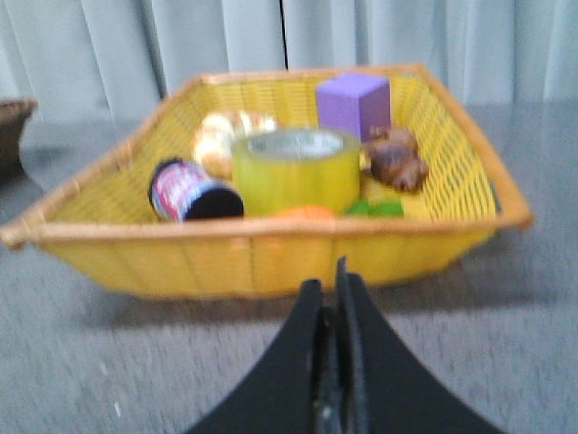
The fingertips lie closer to one of the tape and the yellow basket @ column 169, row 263: the yellow basket.
The fingertips lie closer to one of the purple block and the small printed bottle @ column 182, row 194: the small printed bottle.
